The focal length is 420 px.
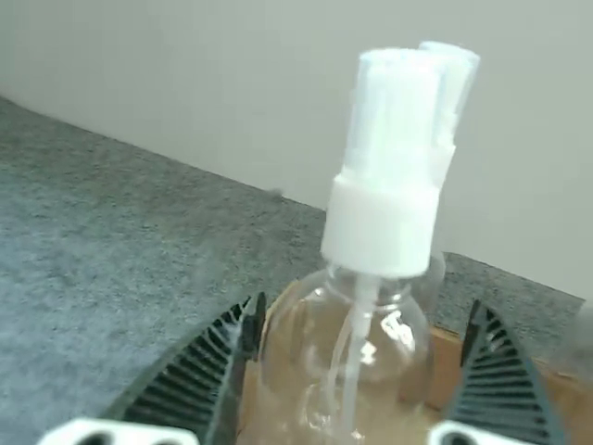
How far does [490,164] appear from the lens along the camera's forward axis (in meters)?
0.302

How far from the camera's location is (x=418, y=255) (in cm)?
8.6

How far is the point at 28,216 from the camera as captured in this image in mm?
289

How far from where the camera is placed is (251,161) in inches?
15.39

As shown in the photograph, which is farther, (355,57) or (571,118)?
(355,57)

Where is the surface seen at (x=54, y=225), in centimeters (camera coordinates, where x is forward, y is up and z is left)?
(28.3, -0.2, 17.0)

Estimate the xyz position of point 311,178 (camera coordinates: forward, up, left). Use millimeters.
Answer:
(369, 40, -4)

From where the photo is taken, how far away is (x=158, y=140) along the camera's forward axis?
43.3 centimetres

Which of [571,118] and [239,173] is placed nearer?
[571,118]

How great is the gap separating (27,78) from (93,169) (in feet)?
0.706

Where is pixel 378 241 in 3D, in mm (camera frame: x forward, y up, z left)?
(84, -4, -14)

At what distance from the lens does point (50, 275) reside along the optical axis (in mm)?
237

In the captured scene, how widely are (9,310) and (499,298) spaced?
28.8cm

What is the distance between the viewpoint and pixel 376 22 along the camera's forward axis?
303 millimetres

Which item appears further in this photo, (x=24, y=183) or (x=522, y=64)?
(x=24, y=183)

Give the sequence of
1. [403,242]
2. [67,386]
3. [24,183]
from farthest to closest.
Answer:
[24,183] > [67,386] > [403,242]

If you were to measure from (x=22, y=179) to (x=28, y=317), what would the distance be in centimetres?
17.9

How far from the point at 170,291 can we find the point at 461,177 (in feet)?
0.723

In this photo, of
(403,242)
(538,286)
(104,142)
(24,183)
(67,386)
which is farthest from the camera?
(104,142)

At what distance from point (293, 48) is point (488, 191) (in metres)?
0.188

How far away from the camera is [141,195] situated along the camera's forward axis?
34.1 cm

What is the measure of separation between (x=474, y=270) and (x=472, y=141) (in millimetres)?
95

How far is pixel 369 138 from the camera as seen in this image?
0.082 meters
